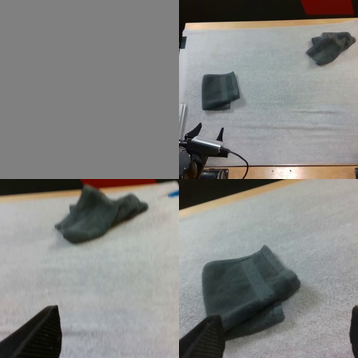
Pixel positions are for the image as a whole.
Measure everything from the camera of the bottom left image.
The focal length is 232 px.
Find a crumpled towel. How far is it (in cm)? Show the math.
Position in the image: (98, 214)
Edge pixels: (84, 186), (108, 229)
Span in pixels = sqrt((108 - 84)^2 + (229 - 186)^2) = 49 px
Real span: about 10.7 cm
Depth = focal length * real span / span in pixels = 232 * 10.7 / 49 = 50.7 cm
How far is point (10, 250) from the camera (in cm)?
53.9
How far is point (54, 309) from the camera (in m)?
0.104
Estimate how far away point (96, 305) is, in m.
0.403
